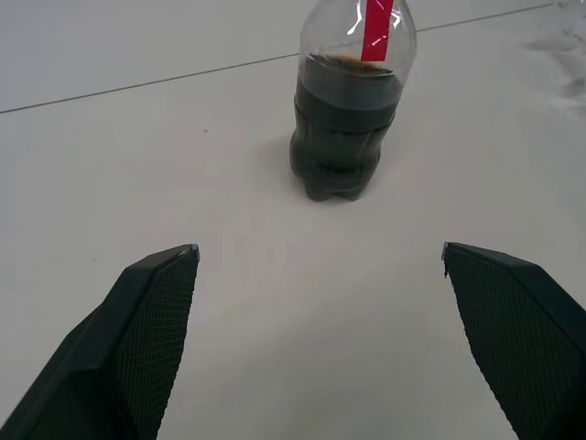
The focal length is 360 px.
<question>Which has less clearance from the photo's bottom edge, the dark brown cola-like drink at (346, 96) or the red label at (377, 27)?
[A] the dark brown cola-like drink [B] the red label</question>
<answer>A</answer>
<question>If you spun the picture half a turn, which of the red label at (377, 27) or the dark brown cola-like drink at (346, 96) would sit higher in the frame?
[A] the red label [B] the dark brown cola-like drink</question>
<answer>B</answer>
